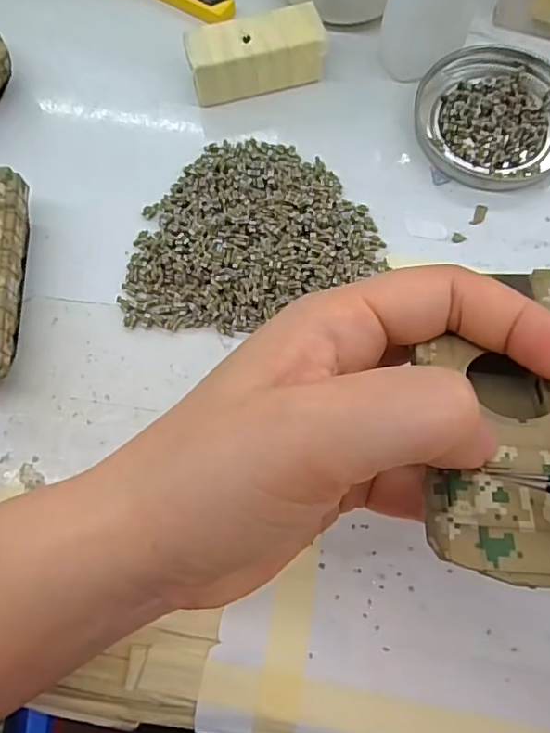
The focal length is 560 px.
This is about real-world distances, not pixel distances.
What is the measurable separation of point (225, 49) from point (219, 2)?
53 millimetres

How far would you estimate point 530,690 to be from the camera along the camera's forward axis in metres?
0.20

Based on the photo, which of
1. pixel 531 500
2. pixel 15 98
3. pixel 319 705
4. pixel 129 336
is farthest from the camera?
pixel 15 98

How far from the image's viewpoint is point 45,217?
26.7 cm

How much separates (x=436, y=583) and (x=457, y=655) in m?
0.03

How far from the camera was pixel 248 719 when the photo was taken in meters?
0.20

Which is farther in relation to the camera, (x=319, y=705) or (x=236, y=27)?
(x=236, y=27)

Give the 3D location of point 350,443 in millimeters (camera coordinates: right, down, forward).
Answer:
(15, 15, 107)

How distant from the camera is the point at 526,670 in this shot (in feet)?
0.67

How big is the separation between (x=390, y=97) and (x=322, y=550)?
0.22 m

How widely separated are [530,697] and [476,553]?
0.12 m

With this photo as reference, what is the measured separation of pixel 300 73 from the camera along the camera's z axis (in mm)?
280

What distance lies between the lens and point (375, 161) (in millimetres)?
275

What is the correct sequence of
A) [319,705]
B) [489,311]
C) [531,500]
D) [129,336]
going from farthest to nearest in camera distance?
[129,336] > [319,705] > [489,311] > [531,500]

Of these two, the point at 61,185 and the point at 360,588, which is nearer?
the point at 360,588

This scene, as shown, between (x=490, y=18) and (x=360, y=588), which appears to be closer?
(x=360, y=588)

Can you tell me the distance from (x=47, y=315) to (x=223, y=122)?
0.427ft

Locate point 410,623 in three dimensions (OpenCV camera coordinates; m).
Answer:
(0.052, 0.098, 0.210)

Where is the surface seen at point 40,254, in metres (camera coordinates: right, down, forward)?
(-0.110, -0.053, 0.263)

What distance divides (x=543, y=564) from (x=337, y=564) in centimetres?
10.7

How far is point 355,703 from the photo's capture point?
204 millimetres

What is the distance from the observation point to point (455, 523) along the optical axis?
12.7 cm

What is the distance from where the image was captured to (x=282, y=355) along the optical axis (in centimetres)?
13.6
